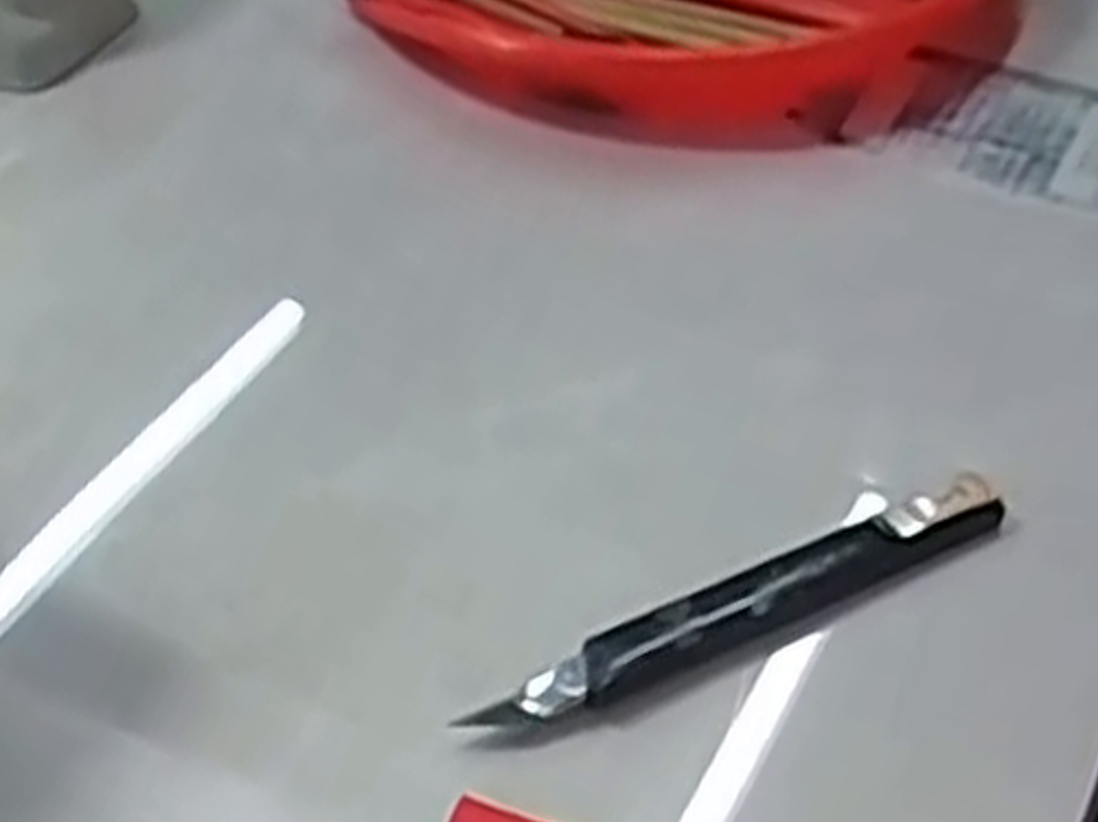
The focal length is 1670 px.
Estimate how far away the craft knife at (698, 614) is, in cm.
39.3
